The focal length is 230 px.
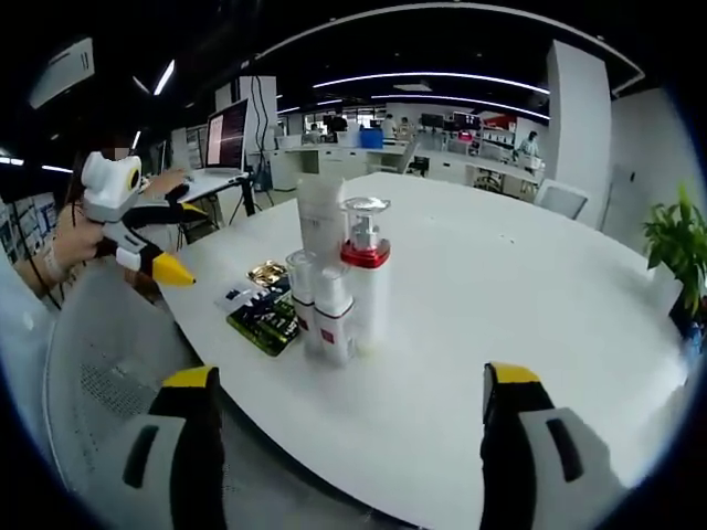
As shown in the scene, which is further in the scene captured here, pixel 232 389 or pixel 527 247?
pixel 527 247

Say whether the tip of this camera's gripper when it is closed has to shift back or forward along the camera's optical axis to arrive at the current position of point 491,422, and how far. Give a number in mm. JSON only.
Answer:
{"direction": "back", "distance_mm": 65}

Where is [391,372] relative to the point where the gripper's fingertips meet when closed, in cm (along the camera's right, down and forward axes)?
(3.2, 6.0, 10.1)

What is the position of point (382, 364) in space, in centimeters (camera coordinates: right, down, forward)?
(3.5, 11.0, 23.9)

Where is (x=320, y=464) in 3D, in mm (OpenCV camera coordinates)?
(-26, 170, 144)

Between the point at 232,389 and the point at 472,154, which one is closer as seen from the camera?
the point at 232,389

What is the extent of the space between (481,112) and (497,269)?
5.696m

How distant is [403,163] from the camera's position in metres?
2.108

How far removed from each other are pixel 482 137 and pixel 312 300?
519.7 centimetres

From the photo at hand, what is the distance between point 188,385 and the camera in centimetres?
7.0

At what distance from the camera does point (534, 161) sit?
3113mm

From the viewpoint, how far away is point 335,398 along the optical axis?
0.205 meters

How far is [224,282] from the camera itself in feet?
1.239

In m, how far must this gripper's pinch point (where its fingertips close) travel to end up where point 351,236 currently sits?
0.103

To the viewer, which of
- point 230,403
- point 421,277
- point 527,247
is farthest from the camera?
point 527,247

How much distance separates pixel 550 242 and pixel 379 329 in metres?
0.614

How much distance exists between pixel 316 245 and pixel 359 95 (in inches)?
243.81

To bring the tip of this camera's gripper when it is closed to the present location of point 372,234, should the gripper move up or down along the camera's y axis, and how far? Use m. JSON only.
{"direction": "up", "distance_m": 0.080}

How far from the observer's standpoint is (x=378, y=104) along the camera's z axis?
4.837 m

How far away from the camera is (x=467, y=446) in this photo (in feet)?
0.475

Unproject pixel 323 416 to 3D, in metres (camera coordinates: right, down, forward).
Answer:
(-0.027, 0.144, 0.186)

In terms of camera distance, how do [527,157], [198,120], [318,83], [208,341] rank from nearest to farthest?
[208,341] < [527,157] < [198,120] < [318,83]

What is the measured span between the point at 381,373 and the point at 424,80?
19.229ft

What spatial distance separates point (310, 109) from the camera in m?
4.936

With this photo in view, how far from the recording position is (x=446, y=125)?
4023mm

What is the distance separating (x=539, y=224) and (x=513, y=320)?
1.866 feet

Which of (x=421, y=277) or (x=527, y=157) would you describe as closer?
(x=421, y=277)
